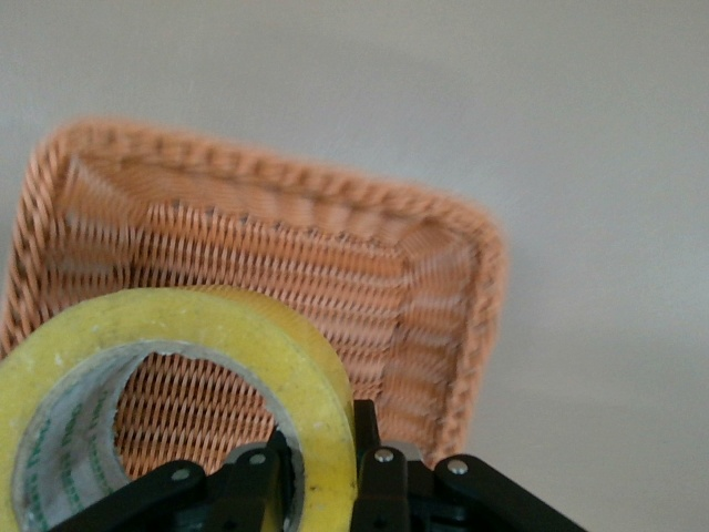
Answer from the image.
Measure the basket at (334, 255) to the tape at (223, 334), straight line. Around 0.159 m
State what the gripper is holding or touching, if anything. The gripper is holding a roll of yellow tape by its ring, with one finger inside the hole and the other outside.
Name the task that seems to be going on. Moving tape into or out of a basket
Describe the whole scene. A black gripper holds a roll of yellow tape above a woven, orange-brown basket with a roughly rectangular shape. The basket looks empty where its inside is visible, and it sits on a plain, light grey surface. The basket is slightly blurry.
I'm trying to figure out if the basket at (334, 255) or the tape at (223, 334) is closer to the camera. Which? The tape
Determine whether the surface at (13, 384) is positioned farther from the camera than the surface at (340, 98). No
